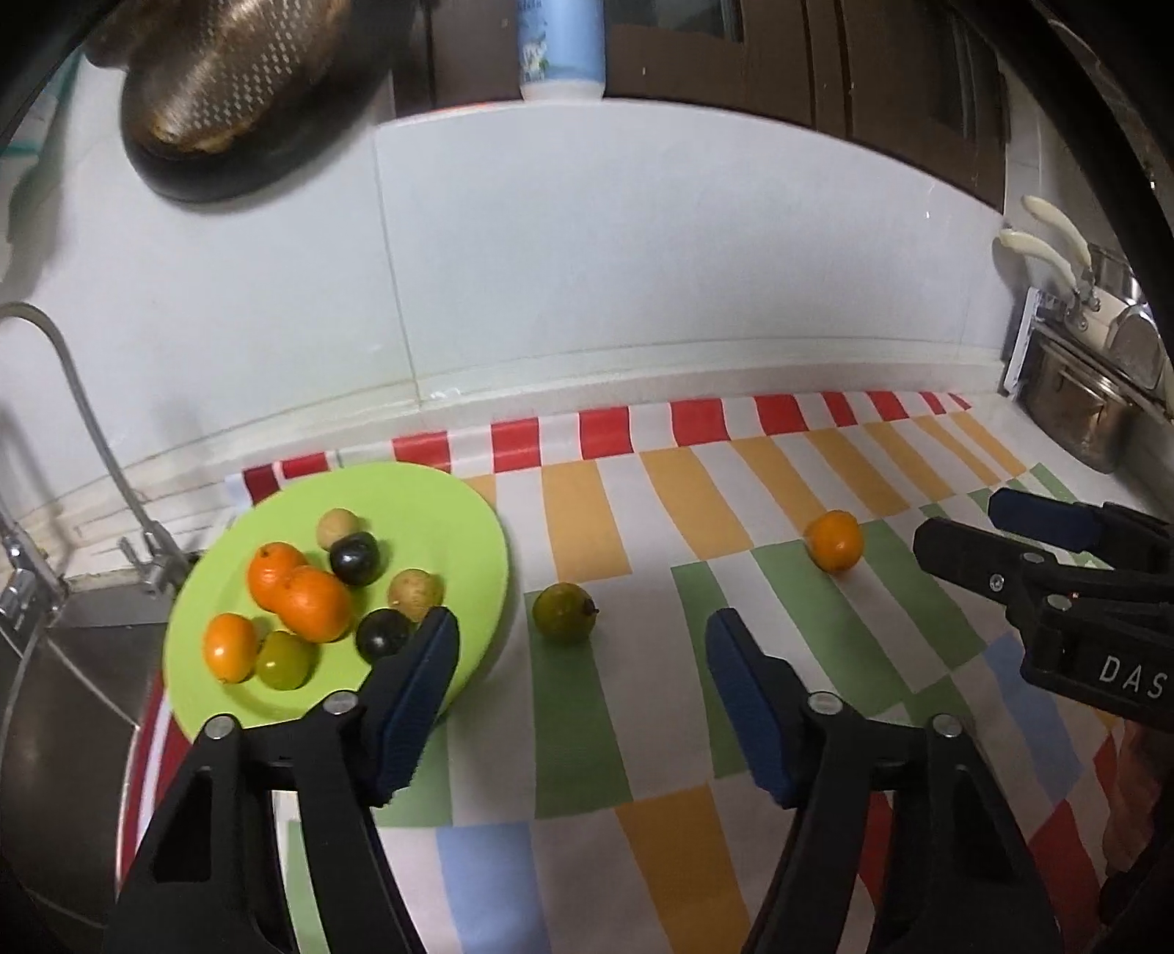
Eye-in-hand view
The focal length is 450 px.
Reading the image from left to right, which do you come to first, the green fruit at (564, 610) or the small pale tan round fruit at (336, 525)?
the small pale tan round fruit
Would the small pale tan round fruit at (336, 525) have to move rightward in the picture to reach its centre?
yes
